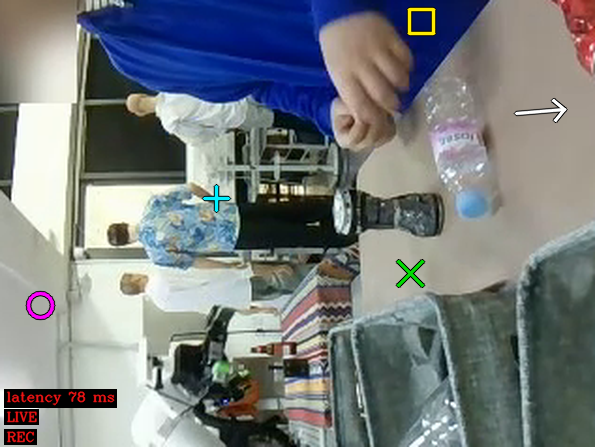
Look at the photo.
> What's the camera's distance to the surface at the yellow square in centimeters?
Estimated at 85.5 centimeters.
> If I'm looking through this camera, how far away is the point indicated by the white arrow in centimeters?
About 53.2 centimeters from the camera.
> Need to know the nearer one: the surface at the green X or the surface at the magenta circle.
The surface at the green X is closest.
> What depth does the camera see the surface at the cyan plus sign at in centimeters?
433.7 centimeters, roughly.
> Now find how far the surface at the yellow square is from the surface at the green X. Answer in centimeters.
35.1 centimeters or so.
